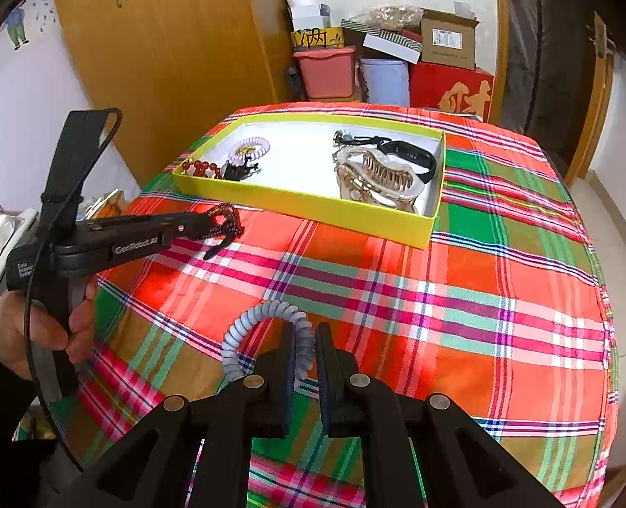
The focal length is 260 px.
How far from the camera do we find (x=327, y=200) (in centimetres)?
19.0

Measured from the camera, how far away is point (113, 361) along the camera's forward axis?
0.514ft

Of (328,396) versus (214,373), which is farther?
(214,373)

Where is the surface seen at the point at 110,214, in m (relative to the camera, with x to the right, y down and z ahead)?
(-0.735, -0.156, 0.726)

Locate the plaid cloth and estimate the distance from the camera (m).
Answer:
(452, 303), 0.155 m

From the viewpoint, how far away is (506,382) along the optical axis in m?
0.114

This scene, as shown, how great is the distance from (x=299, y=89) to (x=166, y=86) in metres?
0.480

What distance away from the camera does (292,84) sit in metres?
0.777

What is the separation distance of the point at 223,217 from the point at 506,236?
10.16 inches

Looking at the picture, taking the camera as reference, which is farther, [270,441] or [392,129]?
[392,129]

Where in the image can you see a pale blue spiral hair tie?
(257, 316)

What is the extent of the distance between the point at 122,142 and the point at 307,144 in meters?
1.050

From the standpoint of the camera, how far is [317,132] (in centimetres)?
31.1

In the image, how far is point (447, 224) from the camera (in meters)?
0.199

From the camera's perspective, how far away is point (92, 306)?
136mm

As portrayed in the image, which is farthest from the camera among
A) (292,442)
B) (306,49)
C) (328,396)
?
(306,49)

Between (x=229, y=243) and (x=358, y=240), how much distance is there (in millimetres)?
110

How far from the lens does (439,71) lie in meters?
0.771

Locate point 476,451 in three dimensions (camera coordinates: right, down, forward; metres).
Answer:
(0.043, 0.049, 0.041)
